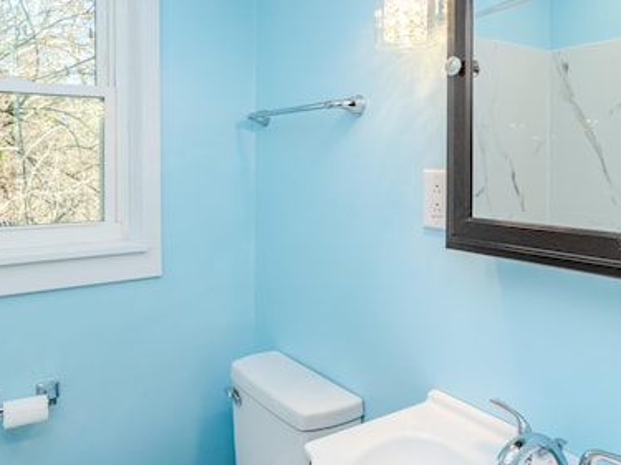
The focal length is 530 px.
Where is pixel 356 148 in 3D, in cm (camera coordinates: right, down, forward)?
(12, -22, 140)

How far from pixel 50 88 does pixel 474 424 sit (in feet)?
4.75

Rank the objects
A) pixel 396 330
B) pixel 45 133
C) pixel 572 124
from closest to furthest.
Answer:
pixel 572 124, pixel 396 330, pixel 45 133

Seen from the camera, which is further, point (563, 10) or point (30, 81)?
point (30, 81)

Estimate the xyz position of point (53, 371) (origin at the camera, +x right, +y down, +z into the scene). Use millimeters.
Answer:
(-744, 400, 1526)

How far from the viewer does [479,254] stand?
1.04 metres

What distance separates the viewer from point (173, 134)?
1.67 meters

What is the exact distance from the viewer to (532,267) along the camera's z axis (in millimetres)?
1020

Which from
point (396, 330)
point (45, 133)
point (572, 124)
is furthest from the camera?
point (45, 133)

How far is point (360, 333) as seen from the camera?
56.2 inches

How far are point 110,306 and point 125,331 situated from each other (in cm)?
9

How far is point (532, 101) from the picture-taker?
96cm

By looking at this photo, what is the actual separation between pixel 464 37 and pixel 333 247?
0.69 metres

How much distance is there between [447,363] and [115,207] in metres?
1.11

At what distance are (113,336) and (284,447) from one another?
617mm

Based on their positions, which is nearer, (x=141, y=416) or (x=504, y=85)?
(x=504, y=85)

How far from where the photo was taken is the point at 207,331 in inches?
70.8

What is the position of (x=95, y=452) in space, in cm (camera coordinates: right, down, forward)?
(-65, 66, 161)

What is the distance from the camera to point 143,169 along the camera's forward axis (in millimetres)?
1614

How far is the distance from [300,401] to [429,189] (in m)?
0.64

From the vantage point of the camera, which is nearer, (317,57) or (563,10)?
(563,10)

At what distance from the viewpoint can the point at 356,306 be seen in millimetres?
1436

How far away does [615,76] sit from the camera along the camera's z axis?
2.74 ft
